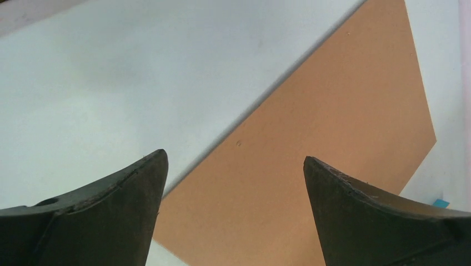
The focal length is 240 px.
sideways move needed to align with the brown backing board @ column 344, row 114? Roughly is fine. Right 14cm.
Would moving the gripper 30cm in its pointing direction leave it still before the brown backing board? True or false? False.
